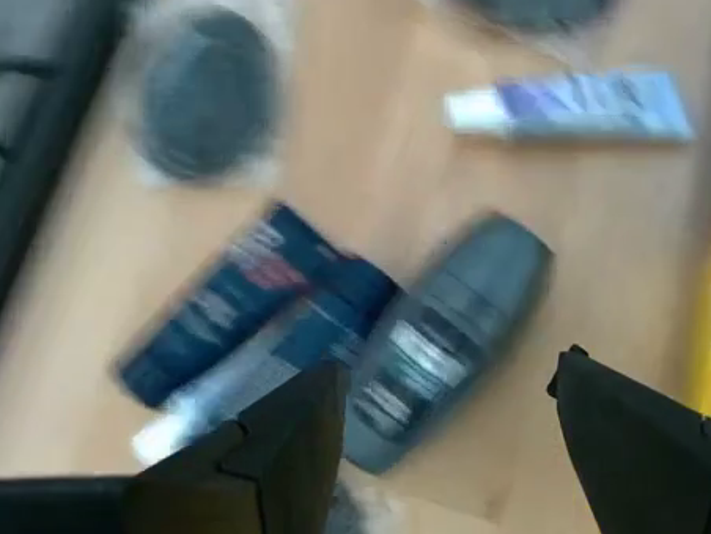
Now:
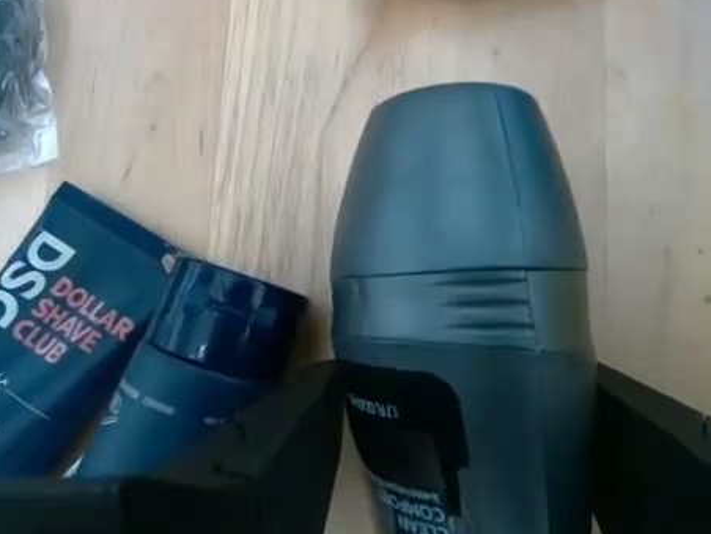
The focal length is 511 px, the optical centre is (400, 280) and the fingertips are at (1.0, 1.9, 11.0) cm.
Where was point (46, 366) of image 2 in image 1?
[260, 291]
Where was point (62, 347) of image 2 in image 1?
[269, 284]
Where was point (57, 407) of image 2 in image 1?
[262, 311]
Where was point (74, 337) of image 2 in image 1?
[276, 281]
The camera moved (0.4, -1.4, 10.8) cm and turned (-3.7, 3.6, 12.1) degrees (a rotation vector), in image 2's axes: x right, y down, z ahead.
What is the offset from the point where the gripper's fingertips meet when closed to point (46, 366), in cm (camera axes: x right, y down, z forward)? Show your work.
Match in image 1: (260, 291)
Lens distortion: small
Corrected for the turn = (260, 291) rotated by (3.7, -3.6, -12.1) degrees = (227, 291)
Shift in x = 227 - 46 = 181 px
Pixels from centre = 227 - 400 = -173 px
Depth = (focal length * move right - pixels from centre * move ahead) / shift = (511 * 0.4 - (-173) * 10.8) / 181 = (204.4 - (-1868.4)) / 181 = 2072.8 / 181 = 11.5 cm
Right of the camera = (x - centre x) * depth / focal length = (46 - 400) * 11.5 / 511 = -8.0 cm
Down from the camera = (y - centre y) * depth / focal length = (366 - 280) * 11.5 / 511 = 1.9 cm
From the fingertips = (right, down, depth) - fingertips = (-8.0, 1.9, 11.5) - (1.0, 1.9, 11.0) = (-9.0, 0.0, 0.5) cm
Would closing now pinch that exact spot? no
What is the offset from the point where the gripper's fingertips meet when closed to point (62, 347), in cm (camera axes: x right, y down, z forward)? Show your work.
Match in image 1: (269, 284)
Lens distortion: small
Corrected for the turn = (269, 284) rotated by (3.7, -3.6, -12.1) degrees = (235, 282)
Shift in x = 235 - 62 = 173 px
Pixels from centre = 235 - 400 = -165 px
Depth = (focal length * move right - pixels from centre * move ahead) / shift = (511 * 0.4 - (-165) * 10.8) / 173 = (204.4 - (-1782)) / 173 = 1986.4 / 173 = 11.5 cm
Right of the camera = (x - centre x) * depth / focal length = (62 - 400) * 11.5 / 511 = -7.6 cm
Down from the camera = (y - centre y) * depth / focal length = (347 - 280) * 11.5 / 511 = 1.5 cm
From the fingertips = (right, down, depth) - fingertips = (-7.6, 1.5, 11.5) - (1.0, 1.9, 11.0) = (-8.6, -0.4, 0.5) cm
Would closing now pinch that exact spot? no
